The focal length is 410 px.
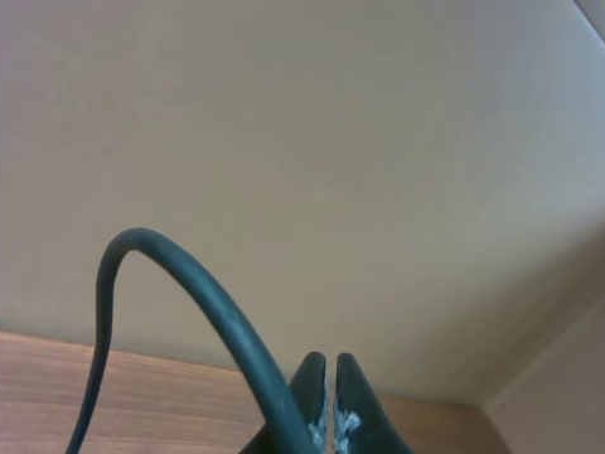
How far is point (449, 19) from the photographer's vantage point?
0.465 meters

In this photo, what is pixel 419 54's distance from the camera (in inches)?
18.95

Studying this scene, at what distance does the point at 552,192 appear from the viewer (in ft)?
2.189

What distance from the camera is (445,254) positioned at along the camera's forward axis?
68.8 cm

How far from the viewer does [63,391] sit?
53.4 centimetres

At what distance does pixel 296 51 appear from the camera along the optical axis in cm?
45.2

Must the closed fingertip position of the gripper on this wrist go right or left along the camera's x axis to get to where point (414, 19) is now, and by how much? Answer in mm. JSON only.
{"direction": "right", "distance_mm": 121}

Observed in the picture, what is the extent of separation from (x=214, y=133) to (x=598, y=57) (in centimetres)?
53.6

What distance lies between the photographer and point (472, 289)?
0.759 meters

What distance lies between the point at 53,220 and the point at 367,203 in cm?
39.9

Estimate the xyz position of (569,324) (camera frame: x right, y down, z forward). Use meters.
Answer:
(0.630, 0.231, 0.913)

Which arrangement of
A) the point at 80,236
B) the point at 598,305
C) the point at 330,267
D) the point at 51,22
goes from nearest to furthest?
the point at 51,22
the point at 80,236
the point at 330,267
the point at 598,305

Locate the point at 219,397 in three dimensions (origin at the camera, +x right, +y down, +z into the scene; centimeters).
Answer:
(-12.7, 26.5, 64.3)

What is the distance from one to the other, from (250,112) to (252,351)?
1.462 feet

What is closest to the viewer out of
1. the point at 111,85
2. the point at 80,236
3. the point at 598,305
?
the point at 111,85

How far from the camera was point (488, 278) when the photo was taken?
75.2cm

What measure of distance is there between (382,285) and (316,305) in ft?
0.386

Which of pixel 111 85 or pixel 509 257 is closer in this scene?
pixel 111 85

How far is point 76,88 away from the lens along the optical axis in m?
0.431

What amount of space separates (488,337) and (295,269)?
19.88 inches

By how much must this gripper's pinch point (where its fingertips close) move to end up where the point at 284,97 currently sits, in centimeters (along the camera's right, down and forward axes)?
(-2.7, -18.4, 38.4)

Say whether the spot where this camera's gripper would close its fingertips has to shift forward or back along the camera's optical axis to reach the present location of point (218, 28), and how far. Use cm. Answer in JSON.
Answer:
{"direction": "forward", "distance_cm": 33.0}

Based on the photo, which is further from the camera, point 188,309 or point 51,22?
point 188,309

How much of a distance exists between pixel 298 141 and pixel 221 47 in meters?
0.139

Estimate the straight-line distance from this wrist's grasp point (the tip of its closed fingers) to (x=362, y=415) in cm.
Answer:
3.2

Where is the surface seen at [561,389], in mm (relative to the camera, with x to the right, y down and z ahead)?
(597, 374, 889)
